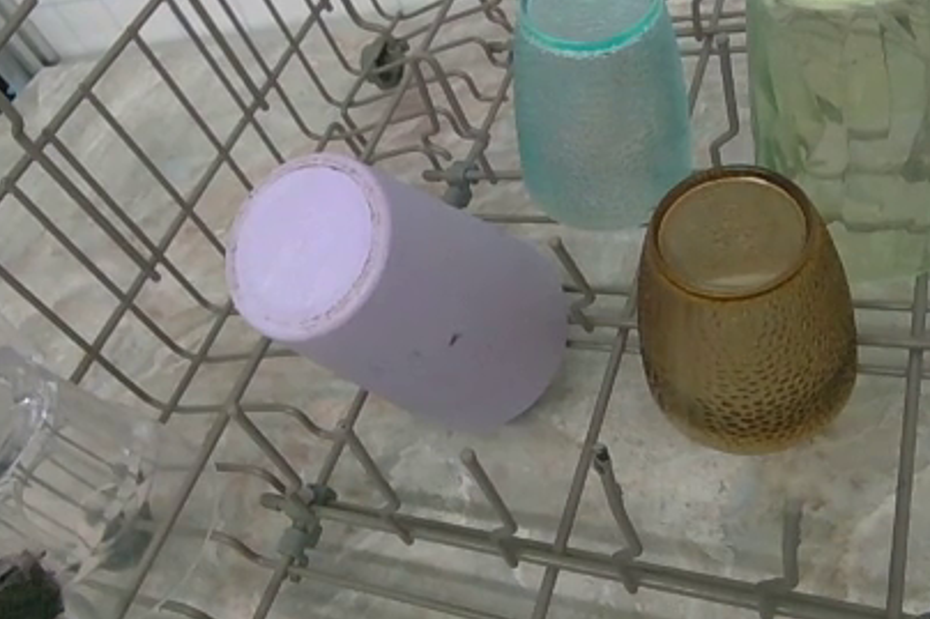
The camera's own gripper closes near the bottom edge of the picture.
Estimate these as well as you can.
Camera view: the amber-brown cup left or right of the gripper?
right
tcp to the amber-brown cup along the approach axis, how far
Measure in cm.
15.7 cm
